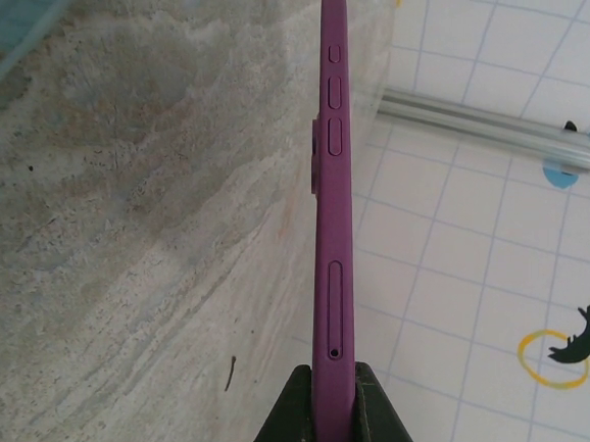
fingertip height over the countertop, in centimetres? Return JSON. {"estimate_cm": 7.5}
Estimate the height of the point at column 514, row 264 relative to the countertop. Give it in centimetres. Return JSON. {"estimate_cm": 22.5}
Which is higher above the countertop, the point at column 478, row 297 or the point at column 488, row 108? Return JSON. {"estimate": "point at column 478, row 297"}
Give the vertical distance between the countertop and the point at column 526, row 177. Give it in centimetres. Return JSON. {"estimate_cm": 21.9}
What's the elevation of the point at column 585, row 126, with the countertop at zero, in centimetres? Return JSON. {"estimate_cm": 26.7}
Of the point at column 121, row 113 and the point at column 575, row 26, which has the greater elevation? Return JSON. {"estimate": "point at column 575, row 26"}
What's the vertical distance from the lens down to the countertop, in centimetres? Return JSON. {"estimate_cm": 8.1}
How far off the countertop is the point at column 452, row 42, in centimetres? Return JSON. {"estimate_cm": 6.9}
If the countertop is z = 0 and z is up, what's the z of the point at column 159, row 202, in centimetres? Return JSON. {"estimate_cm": 0.0}
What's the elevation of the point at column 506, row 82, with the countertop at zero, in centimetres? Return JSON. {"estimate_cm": 14.9}
